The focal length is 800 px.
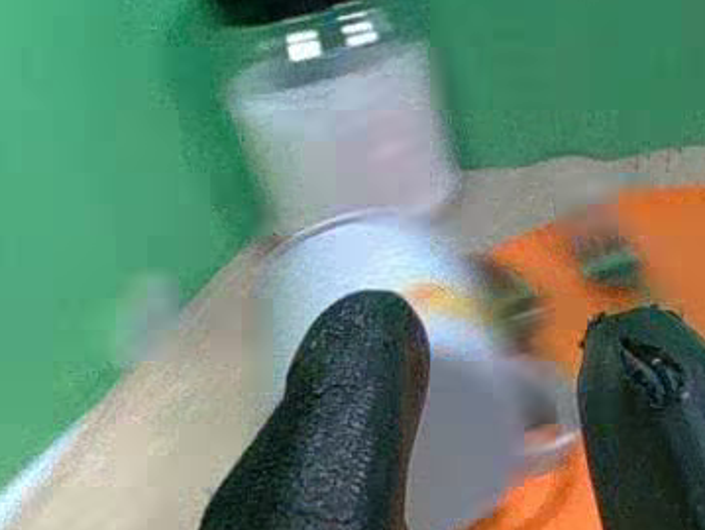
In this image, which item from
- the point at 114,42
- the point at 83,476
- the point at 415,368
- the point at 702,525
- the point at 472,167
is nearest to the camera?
the point at 702,525

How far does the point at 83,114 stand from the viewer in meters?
0.389

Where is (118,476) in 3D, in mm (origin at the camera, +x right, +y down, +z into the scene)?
(-95, 87, 339)

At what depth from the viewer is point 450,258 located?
0.271 meters

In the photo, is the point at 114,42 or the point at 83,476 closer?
the point at 83,476

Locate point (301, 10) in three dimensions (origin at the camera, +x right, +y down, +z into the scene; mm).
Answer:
(-23, -116, 370)

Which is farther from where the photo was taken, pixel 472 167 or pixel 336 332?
pixel 472 167

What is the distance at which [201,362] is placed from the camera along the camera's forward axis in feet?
1.280

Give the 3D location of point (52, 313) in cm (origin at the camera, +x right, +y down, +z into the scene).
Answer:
(-13.3, 2.2, 37.1)

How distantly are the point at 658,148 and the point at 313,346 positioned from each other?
1.299 ft

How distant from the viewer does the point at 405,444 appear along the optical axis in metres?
0.075

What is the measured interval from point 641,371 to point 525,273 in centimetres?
28.9

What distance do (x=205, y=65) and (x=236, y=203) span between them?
0.076m

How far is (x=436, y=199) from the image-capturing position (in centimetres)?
43.1

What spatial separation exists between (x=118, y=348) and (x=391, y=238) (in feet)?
0.619

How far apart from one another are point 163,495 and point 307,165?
172mm

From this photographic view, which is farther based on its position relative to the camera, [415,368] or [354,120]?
[354,120]

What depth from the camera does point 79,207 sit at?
1.261 ft

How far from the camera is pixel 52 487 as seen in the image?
0.347m

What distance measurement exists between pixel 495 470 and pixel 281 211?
0.789ft

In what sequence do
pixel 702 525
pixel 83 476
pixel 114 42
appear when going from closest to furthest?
1. pixel 702 525
2. pixel 83 476
3. pixel 114 42

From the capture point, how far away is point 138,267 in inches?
16.01

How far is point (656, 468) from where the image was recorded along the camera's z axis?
0.069 m
